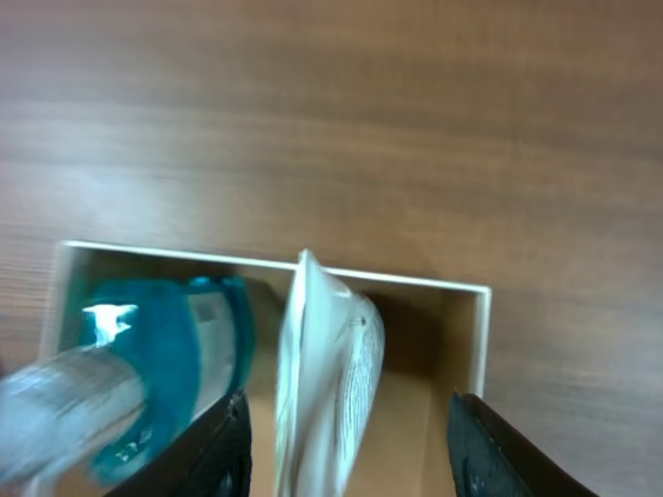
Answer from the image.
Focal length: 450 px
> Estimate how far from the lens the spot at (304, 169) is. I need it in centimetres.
30.0 centimetres or so.
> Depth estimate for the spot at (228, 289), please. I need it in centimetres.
It's roughly 26.3 centimetres from the lens.
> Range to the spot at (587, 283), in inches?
It's 11.1 inches away.
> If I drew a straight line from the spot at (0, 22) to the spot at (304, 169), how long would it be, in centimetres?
Roughly 23.4 centimetres.
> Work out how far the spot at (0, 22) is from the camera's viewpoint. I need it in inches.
The spot at (0, 22) sits about 12.6 inches away.
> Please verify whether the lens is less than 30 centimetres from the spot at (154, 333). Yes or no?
yes
